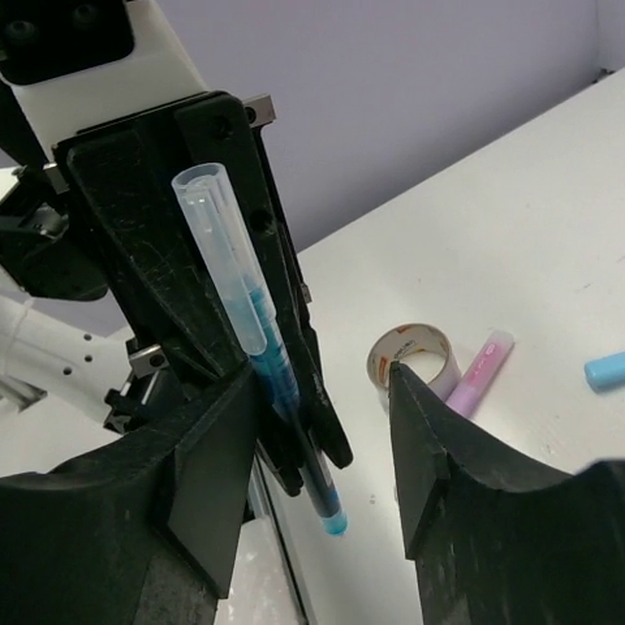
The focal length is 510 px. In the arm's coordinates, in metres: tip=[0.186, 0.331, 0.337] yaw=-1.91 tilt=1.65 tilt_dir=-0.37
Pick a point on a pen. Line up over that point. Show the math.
Pen: at (264, 358)
Spot straight below the gripper: (323, 374)
Offset right in the image ~ -0.010 m
Offset up in the image ~ -0.006 m (as if seen from straight overhead; perspective puts the point's pixel above the landing spot)
Image right, in the arm's axes = (cos(yaw), sin(yaw)) = (cos(-1.91), sin(-1.91)) = (-0.333, -0.943)
Image up, in the arm's axes = (-sin(yaw), cos(yaw)) = (0.943, -0.333)
Move = offset right * image right + offset up * image up = -0.010 * (-0.333, -0.943) + (-0.006) * (0.943, -0.333) = (-0.002, 0.011) m
New position = tip + move = (0.186, 0.331) + (-0.002, 0.011) = (0.184, 0.342) m
Distance to move = sqrt((-0.002)**2 + 0.011**2) = 0.011 m
Lined up before the move (within 0.02 m)? 0.011 < 0.02, so yes
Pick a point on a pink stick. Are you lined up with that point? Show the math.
Pink stick: at (478, 371)
Spot straight below the gripper: (323, 374)
Offset right in the image ~ 0.027 m
Offset up in the image ~ 0.212 m
Image right, in the arm's axes = (cos(yaw), sin(yaw)) = (cos(-1.91), sin(-1.91)) = (-0.333, -0.943)
Image up, in the arm's axes = (-sin(yaw), cos(yaw)) = (0.943, -0.333)
Move = offset right * image right + offset up * image up = 0.027 * (-0.333, -0.943) + 0.212 * (0.943, -0.333) = (0.191, -0.096) m
New position = tip + move = (0.186, 0.331) + (0.191, -0.096) = (0.377, 0.235) m
Distance to move = sqrt(0.191**2 + (-0.096)**2) = 0.214 m
Lined up (within 0.02 m)? 0.214 >= 0.02, so no
